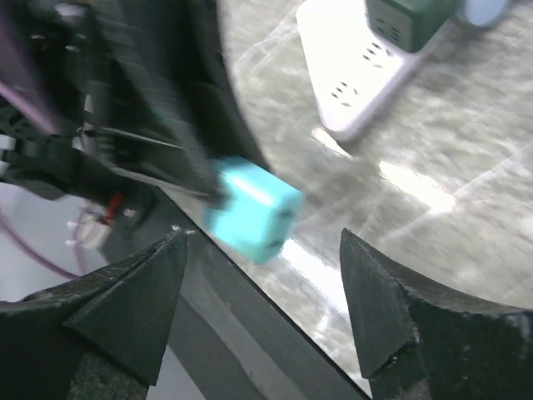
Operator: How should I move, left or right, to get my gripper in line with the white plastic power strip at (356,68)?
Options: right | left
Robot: right
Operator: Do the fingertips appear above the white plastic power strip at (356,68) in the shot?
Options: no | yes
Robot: no
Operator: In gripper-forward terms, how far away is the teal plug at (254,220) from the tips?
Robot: 1.2 centimetres.
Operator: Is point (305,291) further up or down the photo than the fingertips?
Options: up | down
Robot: down
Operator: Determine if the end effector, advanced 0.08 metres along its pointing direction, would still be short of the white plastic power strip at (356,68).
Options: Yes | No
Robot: Yes
